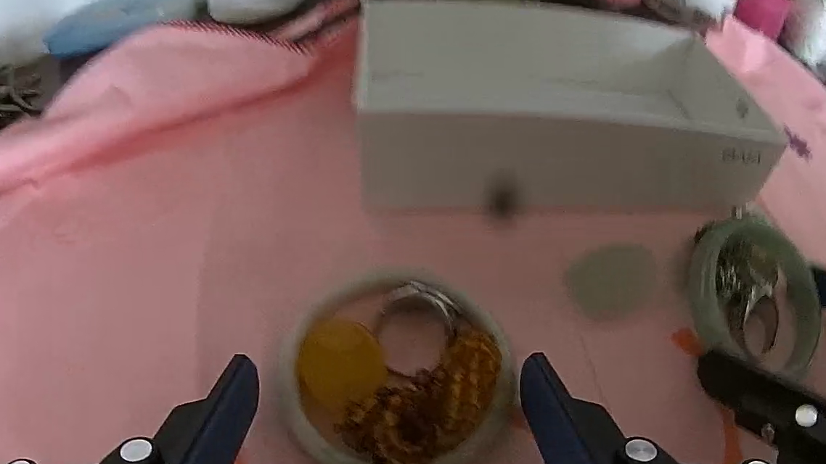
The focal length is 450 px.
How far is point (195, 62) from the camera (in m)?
0.177
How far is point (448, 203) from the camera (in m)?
0.163
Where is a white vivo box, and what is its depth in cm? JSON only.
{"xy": [580, 143], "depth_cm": 13.9}
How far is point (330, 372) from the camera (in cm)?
12.1
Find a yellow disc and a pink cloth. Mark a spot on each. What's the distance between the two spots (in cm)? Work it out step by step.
Yellow disc: pixel (342, 359), depth: about 12.2 cm
Pink cloth: pixel (80, 264), depth: about 15.3 cm
Difference across the image: about 11.7 cm
Depth difference = 15.3 - 12.2 = 3.1 cm
Total distance = sqrt(difference across the image^2 + depth difference^2) = sqrt(11.7^2 + 3.1^2) = 12.1 cm
